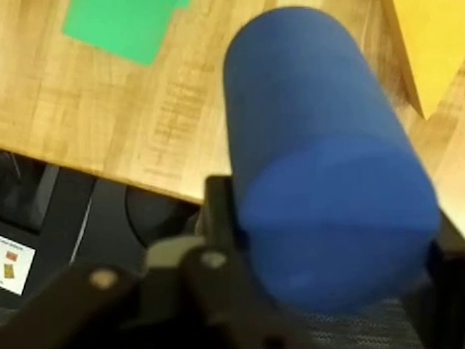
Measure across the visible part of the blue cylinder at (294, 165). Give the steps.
Physical size ≈ 3.6 cm
Edges: (233, 185), (404, 131)
Apparent size = sqrt((404 - 233)^2 + (185 - 131)^2) = 179 px
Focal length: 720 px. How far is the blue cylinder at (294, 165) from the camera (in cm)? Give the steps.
Distance from the camera = focal length * physical size / apparent size = 720 * 3.6 / 179 = 14.5 cm
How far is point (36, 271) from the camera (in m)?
1.05
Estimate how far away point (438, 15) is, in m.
0.41
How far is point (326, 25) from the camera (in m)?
0.19
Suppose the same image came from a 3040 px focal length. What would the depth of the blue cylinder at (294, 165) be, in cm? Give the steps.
Distance from the camera = focal length * physical size / apparent size = 3040 * 3.6 / 179 = 61.1 cm
